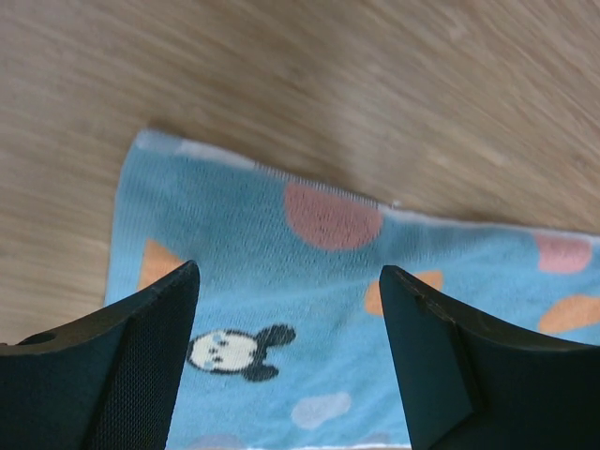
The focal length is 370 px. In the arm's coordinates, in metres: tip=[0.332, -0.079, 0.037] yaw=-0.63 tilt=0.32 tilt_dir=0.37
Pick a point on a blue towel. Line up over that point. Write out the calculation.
Blue towel: at (288, 369)
Where the gripper would land: (284, 242)
Offset right in the image ≈ 0.002 m
Offset up in the image ≈ -0.103 m
Image right, in the arm's axes = (cos(yaw), sin(yaw)) = (cos(-0.63), sin(-0.63)) = (0.808, -0.589)
Image up, in the arm's axes = (-sin(yaw), cos(yaw)) = (0.589, 0.808)
Move = offset right × image right + offset up × image up = 0.002 × (0.808, -0.589) + (-0.103) × (0.589, 0.808) = (-0.059, -0.084) m
Goal = tip + move = (0.332, -0.079) + (-0.059, -0.084) = (0.273, -0.163) m
Length of the move = √((-0.059)² + (-0.084)²) = 0.103 m
Lined up before moving (within 0.02 m)? 0.103 ≥ 0.02, so no
